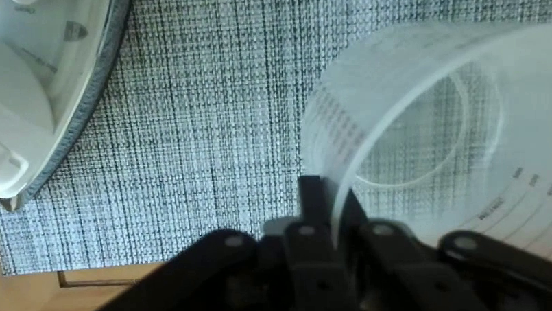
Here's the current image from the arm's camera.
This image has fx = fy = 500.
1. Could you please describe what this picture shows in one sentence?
A black gripper is at the rim of a translucent plastic measuring cup over a grey and white woven mat, with part of a white object with a grey rim at the upper left and a bit of wooden surface at the lower left.
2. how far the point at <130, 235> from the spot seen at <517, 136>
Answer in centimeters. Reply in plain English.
Best guess: 20 cm.
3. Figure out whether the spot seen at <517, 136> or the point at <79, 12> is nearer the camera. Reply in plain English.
Should be the point at <79, 12>.
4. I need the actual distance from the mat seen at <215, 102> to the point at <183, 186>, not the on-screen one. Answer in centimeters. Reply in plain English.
It's about 5 cm.
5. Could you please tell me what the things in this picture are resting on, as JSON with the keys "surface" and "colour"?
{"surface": "woven mat", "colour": "grey and white"}
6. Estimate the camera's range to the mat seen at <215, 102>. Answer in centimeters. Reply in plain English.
The camera is 25 cm from the mat seen at <215, 102>.
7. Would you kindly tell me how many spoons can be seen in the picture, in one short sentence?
There are no spoons in view.
